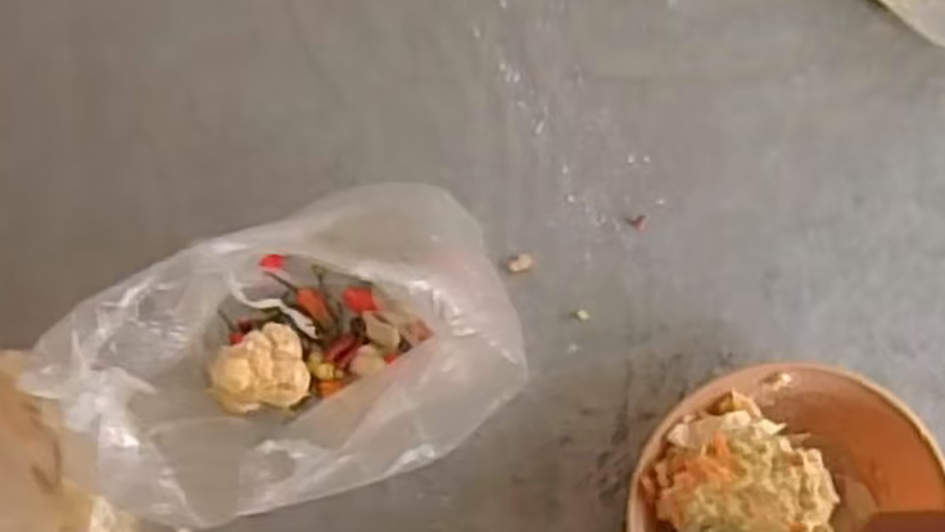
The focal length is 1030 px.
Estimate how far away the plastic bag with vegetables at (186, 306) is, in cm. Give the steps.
Edge pixels: (72, 438), (505, 286)
Real span ≈ 19.5 cm
Apparent span = √((505 − 72)² + (438 − 286)²) = 459 px
Depth = focal length × real span ÷ apparent span = 1030 × 19.5 ÷ 459 = 43.8 cm
